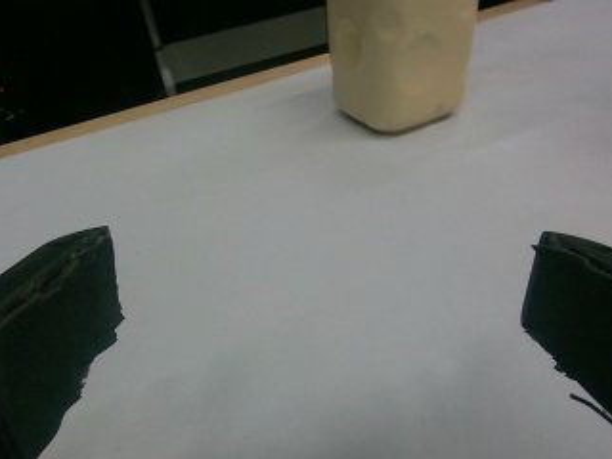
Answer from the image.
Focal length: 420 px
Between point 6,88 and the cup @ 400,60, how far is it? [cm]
The distance is about 176.2 centimeters.
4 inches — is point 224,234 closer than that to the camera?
no
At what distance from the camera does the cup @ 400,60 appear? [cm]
About 27.4 centimeters from the camera.
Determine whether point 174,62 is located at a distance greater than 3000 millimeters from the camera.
no
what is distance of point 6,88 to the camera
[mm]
It's about 1497 millimeters away.
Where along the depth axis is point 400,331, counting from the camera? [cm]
It's roughly 17.8 centimeters from the lens.
